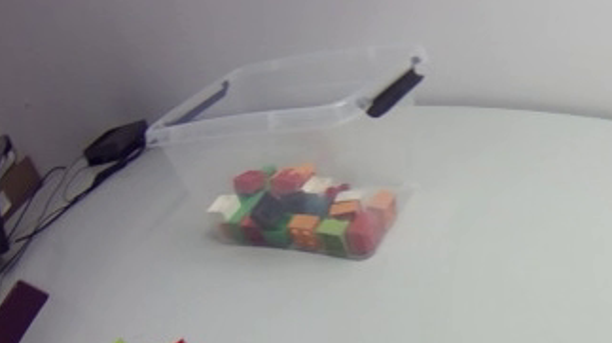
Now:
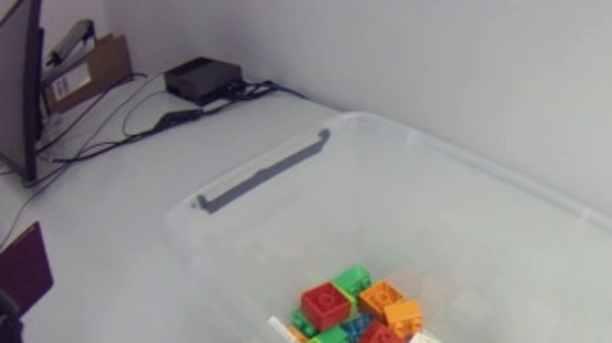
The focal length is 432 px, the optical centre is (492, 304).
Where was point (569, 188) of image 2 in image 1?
hidden
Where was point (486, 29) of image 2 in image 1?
[311, 11]
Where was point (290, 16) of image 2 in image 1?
[174, 64]
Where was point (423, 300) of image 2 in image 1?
[310, 160]
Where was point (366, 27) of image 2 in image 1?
[232, 47]
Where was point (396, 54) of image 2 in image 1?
[259, 55]
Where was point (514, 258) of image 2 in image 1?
[346, 95]
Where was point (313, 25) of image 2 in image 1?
[193, 63]
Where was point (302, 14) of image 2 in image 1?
[182, 59]
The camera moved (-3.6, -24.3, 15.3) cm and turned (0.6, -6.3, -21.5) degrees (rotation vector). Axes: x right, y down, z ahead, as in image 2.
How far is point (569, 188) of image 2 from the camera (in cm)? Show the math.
In image 1: hidden, so can't triangulate
Depth by eye: about 55.5 cm
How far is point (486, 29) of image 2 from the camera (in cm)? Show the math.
In image 1: (311, 11)
Lens distortion: too large to triangulate
Depth by eye: about 47.1 cm
